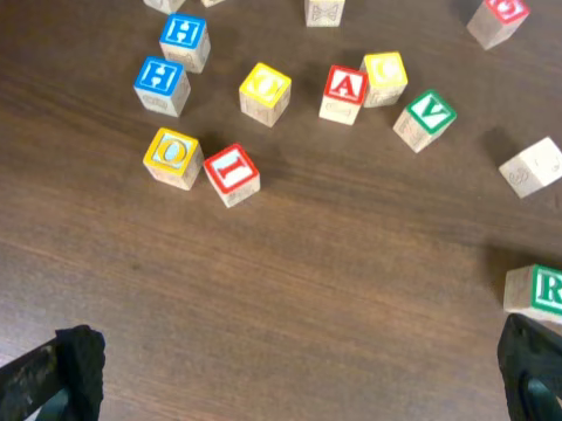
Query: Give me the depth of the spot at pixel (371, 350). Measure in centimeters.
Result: Looks like 26.4 centimeters.
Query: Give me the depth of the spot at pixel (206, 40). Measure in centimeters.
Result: About 31.7 centimeters from the camera.
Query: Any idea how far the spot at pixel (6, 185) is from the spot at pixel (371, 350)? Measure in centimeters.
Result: approx 29.7 centimeters
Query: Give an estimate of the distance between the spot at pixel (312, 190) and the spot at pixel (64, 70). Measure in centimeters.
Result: I'd say 23.1 centimeters.
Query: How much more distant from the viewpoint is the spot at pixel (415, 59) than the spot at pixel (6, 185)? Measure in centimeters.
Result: Roughly 4.6 centimeters.
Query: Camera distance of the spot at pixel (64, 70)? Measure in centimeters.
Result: Estimated at 32.2 centimeters.
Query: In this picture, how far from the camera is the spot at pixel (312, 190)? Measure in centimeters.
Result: Estimated at 29.7 centimeters.
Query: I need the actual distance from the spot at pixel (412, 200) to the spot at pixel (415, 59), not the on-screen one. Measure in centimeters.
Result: Roughly 13.5 centimeters in a straight line.
